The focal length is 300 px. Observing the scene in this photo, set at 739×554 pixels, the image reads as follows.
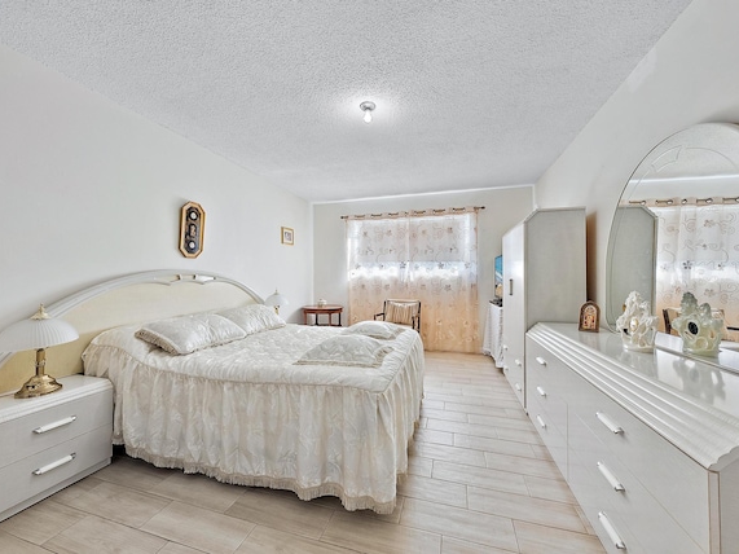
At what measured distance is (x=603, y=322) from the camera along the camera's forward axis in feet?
7.55

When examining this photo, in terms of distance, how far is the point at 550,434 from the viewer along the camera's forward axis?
1.99m

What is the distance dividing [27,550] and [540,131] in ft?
14.3

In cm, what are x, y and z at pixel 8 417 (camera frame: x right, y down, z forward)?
(-184, 71, 155)

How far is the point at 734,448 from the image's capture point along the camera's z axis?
0.74 metres

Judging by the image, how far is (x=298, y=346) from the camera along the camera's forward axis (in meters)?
2.49

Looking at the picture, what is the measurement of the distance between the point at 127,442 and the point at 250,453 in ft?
3.10

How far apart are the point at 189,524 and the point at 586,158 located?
3820 millimetres

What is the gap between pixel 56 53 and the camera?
1.86m

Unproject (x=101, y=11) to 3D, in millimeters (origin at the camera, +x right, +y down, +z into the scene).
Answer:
(-1361, -1351, 1544)

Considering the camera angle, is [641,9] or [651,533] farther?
[641,9]

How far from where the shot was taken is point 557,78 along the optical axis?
2.07 meters

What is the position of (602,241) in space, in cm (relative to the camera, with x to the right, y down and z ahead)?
(180, -27, 235)

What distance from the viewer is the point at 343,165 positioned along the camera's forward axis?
3.69 meters

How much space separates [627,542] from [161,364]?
252 cm

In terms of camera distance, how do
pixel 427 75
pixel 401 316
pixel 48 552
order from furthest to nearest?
pixel 401 316 → pixel 427 75 → pixel 48 552

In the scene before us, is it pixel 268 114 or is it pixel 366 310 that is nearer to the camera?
pixel 268 114

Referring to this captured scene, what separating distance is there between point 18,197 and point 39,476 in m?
1.63

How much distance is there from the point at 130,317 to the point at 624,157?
12.6ft

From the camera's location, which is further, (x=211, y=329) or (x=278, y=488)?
(x=211, y=329)

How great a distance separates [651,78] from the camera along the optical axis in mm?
1811

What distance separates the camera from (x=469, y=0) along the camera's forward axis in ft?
4.83

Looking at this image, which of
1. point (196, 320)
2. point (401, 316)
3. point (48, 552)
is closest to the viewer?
point (48, 552)
